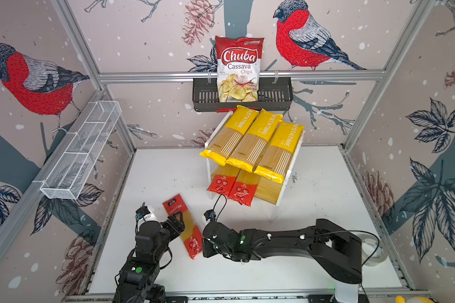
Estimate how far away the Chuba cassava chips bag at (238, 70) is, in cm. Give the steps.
Physical size: about 24.3 cm
Edge pixels: (238, 102), (239, 37)
Size in pixels = sqrt((239 - 238)^2 + (102 - 37)^2) = 65 px
Focal length: about 230 px
Depth = focal length * physical size / size in pixels = 230 * 24.3 / 65 = 86.0 cm
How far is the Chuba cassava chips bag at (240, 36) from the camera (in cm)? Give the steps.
Physical size: about 18.6 cm
Edge pixels: (215, 35), (264, 38)
Size in pixels = sqrt((264 - 215)^2 + (38 - 35)^2) = 49 px
Depth = focal length * physical size / size in pixels = 230 * 18.6 / 49 = 87.3 cm
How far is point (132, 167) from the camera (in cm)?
118.0
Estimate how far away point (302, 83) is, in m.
1.011
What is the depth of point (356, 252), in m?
0.489
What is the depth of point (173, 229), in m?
0.714
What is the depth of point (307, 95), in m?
1.048
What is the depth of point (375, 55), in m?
0.904
